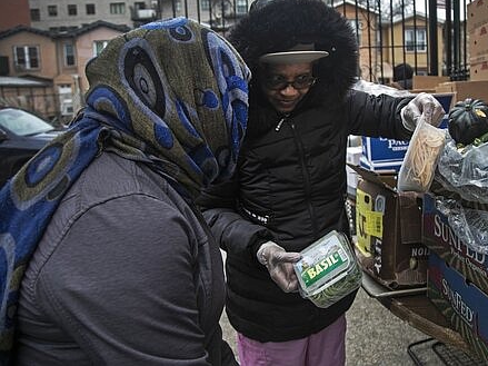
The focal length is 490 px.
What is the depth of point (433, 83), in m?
3.961
